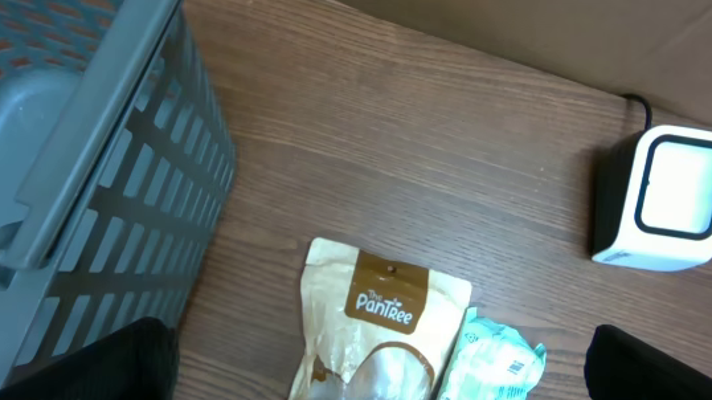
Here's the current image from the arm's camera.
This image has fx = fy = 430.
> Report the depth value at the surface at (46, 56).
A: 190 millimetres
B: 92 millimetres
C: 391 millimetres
C
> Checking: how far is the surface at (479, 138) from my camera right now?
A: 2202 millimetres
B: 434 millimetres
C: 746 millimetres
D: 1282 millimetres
B
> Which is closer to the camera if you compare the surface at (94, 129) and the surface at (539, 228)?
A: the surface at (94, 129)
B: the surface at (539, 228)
A
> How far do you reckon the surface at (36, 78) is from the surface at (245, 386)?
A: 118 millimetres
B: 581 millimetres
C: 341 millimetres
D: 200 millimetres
C
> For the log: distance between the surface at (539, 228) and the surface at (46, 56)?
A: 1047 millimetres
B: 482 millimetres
B
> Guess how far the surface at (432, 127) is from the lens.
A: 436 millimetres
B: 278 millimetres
A
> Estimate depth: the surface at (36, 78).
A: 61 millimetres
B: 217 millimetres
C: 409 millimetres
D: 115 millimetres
C
